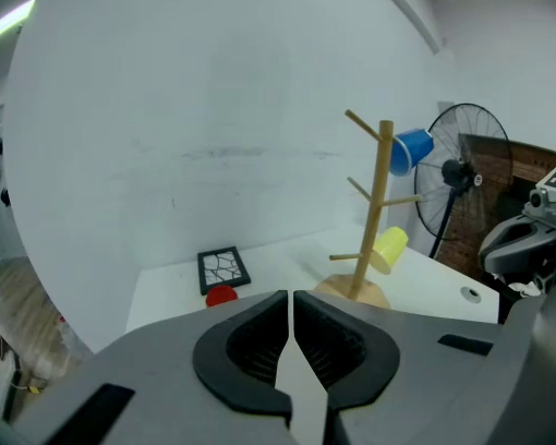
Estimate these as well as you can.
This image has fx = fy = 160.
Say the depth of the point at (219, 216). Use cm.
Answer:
44 cm.
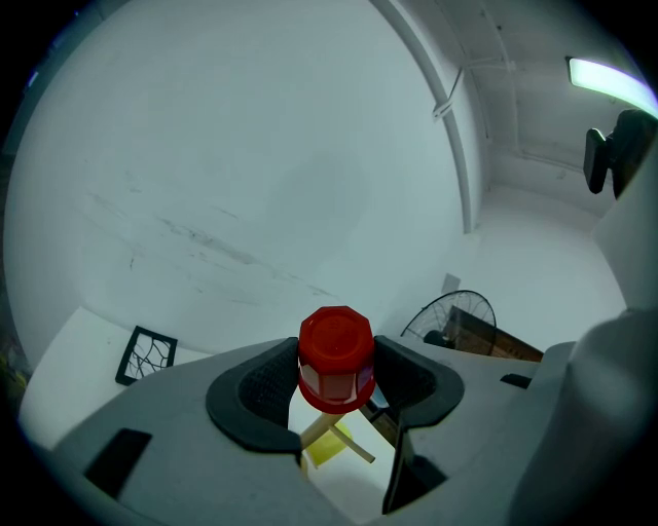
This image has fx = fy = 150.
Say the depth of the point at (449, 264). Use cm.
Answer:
125 cm.
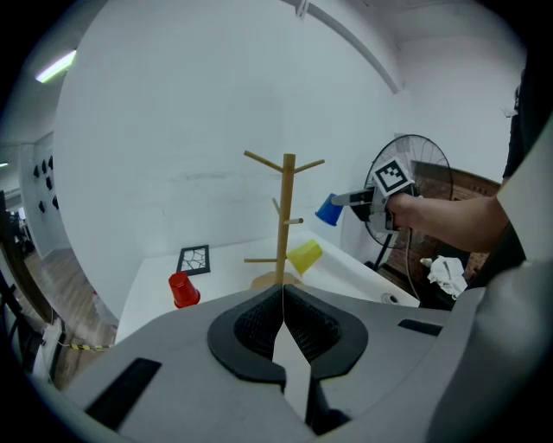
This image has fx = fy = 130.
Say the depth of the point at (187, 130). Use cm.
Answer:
32 cm.
